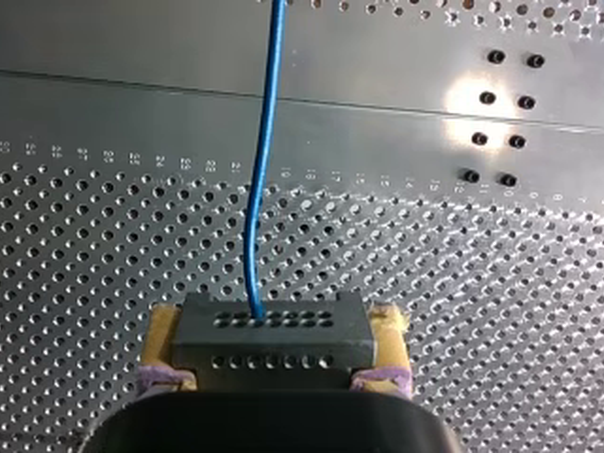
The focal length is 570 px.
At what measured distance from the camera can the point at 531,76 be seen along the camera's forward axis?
0.43 meters

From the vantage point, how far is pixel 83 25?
0.40 meters

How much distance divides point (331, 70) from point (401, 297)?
0.619 ft

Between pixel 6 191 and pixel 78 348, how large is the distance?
0.14 meters

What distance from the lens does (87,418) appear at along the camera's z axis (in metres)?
0.47

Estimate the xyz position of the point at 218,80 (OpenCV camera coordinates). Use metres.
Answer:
(-0.061, -0.106, 0.412)

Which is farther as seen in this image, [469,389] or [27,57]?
[469,389]

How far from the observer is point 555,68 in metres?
0.43

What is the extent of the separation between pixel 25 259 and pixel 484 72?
0.37 metres

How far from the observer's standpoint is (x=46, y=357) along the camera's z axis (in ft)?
1.50

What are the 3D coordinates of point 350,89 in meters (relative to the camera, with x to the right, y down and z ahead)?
(0.035, -0.100, 0.421)

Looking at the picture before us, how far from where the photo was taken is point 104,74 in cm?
40.4

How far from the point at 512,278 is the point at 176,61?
313 millimetres

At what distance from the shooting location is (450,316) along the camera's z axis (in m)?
0.48

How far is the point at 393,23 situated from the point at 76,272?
30.4 cm

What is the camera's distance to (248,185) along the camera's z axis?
0.44 meters

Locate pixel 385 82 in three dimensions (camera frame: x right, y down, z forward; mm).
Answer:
(61, -105, 422)

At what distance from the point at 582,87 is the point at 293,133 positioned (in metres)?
0.21

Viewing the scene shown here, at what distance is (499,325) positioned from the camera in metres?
0.48
